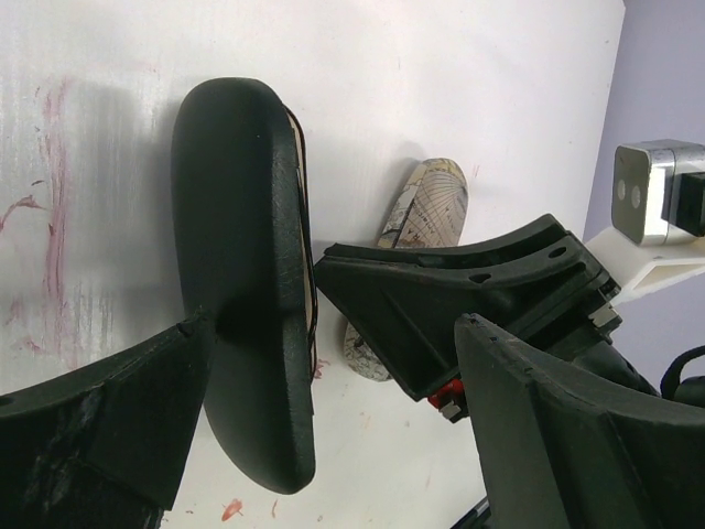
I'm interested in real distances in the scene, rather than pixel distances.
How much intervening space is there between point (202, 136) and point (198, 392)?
83 mm

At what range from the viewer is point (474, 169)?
1.245ft

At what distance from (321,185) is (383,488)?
26.3 centimetres

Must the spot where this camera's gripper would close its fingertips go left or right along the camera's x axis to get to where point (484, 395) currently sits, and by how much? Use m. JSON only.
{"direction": "right", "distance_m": 0.043}

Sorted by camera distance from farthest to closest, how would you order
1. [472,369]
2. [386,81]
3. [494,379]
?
1. [386,81]
2. [472,369]
3. [494,379]

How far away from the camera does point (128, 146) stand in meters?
0.169

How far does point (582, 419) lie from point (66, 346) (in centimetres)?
17.7

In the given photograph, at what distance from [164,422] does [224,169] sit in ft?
0.249

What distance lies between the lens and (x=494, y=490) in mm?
113

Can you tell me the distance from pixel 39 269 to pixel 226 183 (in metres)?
0.080

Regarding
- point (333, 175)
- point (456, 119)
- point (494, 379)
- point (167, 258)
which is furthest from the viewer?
point (456, 119)

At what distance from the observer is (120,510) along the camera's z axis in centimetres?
8.9

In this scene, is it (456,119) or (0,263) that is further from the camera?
(456,119)

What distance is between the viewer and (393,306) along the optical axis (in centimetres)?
20.3

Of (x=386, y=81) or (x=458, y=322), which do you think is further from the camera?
(x=386, y=81)

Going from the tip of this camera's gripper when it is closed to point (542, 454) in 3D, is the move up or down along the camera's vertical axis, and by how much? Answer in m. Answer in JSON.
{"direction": "down", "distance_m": 0.018}

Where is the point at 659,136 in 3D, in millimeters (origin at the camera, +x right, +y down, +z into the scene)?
(462, -203, 648)

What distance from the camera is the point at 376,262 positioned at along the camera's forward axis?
21.8cm

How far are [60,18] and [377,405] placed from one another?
291 mm

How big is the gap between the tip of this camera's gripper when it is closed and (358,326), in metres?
0.064

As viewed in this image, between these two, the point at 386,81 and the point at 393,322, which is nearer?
the point at 393,322

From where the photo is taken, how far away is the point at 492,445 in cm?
11.4

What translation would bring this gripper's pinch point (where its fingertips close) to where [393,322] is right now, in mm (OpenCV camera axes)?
(25, 6, 56)

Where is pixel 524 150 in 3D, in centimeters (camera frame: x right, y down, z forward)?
(18.0, -12.6, 45.5)

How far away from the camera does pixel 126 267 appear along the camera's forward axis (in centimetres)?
17.6

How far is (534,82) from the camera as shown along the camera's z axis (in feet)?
1.463

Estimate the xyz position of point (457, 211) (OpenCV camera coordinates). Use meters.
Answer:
(0.070, -0.040, 0.294)
